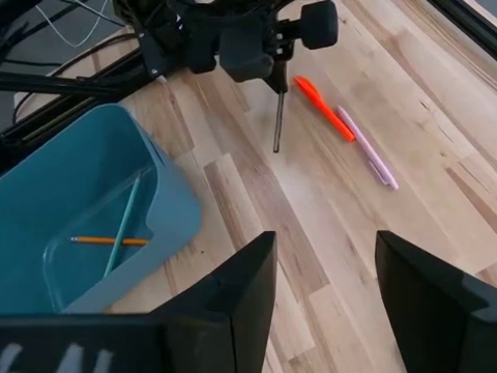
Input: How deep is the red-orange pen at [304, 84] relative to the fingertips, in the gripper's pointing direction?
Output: Approx. 16.2 inches
